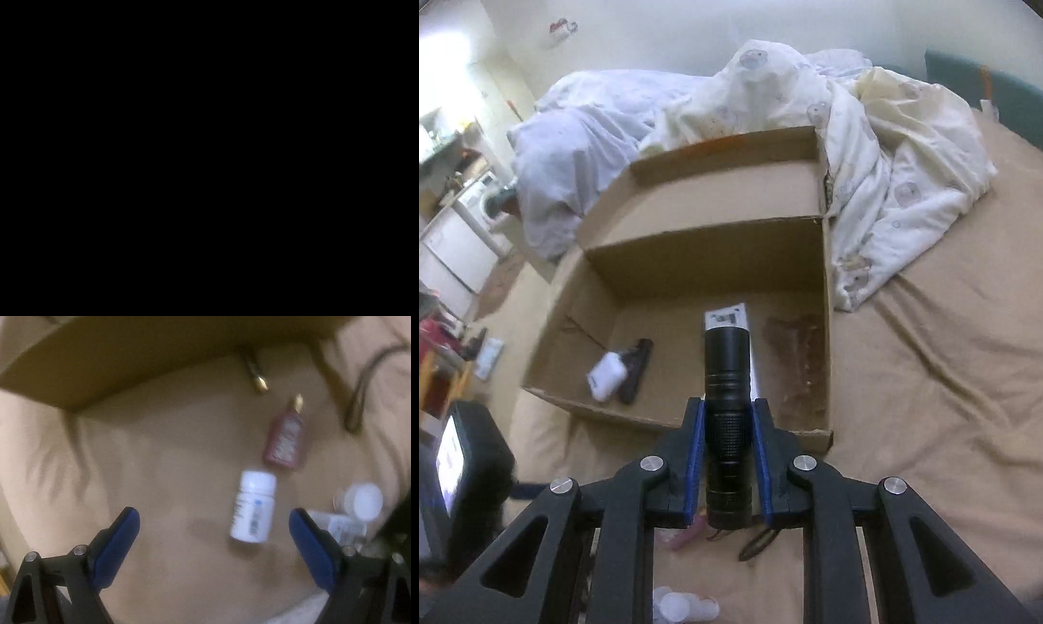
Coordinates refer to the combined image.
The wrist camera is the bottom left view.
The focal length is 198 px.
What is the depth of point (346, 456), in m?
0.149
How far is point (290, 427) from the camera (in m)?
0.145
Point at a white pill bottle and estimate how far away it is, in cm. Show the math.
Location: (253, 507)
Edge pixels: (234, 503), (274, 510)
Span in the image = √((274 - 234)² + (510 - 503)²) = 41 px
True span ≈ 2.7 cm
Depth = focal length × true span / span in the image = 198 × 2.7 / 41 = 13.0 cm
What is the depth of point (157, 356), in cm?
11.7
